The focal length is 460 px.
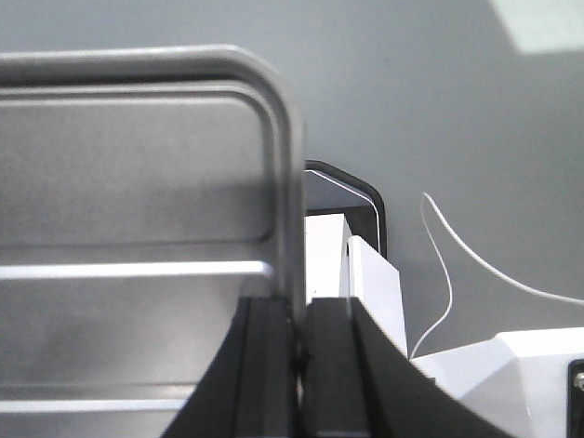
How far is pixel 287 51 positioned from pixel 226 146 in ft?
3.699

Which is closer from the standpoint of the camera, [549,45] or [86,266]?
[86,266]

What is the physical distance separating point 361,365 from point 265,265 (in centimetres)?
4.1

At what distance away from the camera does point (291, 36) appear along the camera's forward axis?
3.799 ft

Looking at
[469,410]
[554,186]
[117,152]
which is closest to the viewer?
[469,410]

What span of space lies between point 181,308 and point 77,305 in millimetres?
26

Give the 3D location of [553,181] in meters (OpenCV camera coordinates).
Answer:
(0.594, -0.085, 1.044)

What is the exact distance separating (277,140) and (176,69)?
0.105ft

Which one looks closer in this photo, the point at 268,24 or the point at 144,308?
the point at 144,308

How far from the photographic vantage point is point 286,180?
0.126 metres

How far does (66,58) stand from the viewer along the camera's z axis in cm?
11.8

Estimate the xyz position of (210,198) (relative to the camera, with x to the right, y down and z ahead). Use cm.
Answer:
(-2.0, -0.5, 11.4)

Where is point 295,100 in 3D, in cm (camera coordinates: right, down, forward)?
(0.1, -3.2, 12.2)

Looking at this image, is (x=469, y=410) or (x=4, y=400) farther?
(x=4, y=400)

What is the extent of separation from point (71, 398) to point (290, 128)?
0.097m

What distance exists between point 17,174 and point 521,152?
105.6 cm

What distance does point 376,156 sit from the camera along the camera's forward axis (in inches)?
41.03

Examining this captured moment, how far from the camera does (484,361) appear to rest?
355mm

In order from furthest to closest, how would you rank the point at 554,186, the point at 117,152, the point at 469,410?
the point at 554,186 → the point at 117,152 → the point at 469,410

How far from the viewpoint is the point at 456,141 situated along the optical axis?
97.8 cm

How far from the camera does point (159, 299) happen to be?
0.385 ft

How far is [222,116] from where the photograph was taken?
118mm

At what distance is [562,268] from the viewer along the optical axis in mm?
1006
